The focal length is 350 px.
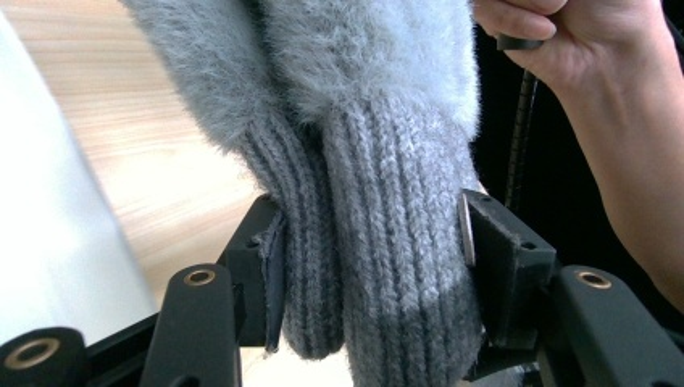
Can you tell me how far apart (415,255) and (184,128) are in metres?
0.273

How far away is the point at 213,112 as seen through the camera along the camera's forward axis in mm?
81

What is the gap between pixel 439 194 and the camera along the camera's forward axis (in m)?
0.079

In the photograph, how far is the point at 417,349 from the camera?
0.246 ft

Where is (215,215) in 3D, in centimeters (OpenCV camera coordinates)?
(-9.9, 1.8, 27.5)

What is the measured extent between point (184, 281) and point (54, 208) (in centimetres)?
20.8

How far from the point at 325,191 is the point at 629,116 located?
208 millimetres

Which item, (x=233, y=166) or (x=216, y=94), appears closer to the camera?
(x=216, y=94)

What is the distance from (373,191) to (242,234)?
0.030 meters

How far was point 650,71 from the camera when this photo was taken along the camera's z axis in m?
0.184

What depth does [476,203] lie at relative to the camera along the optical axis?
8.5 centimetres

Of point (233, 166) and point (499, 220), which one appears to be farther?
point (233, 166)

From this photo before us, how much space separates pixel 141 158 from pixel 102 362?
23.8 centimetres

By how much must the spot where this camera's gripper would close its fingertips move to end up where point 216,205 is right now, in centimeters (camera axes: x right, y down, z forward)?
(-11.0, 0.4, 16.7)

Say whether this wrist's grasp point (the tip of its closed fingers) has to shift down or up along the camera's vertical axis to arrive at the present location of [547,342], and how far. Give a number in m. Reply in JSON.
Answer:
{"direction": "down", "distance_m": 0.023}

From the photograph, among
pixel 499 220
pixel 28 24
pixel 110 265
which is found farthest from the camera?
pixel 28 24

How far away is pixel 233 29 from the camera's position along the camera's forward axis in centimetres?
8.0

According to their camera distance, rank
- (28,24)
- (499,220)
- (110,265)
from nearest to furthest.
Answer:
(499,220)
(110,265)
(28,24)

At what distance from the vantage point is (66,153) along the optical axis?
0.230 m

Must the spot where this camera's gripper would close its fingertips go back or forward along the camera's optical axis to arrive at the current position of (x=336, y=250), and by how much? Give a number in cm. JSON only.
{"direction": "back", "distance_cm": 2.7}

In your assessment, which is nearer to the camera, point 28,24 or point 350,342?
point 350,342

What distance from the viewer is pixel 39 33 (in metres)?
0.256

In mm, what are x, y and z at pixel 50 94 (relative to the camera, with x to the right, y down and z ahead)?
(-202, -68, 241)

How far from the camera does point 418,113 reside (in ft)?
0.264

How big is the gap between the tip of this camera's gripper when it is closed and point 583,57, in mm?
165

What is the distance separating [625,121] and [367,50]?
0.202 m

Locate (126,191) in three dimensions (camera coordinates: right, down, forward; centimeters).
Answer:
(-14.9, -0.1, 24.2)
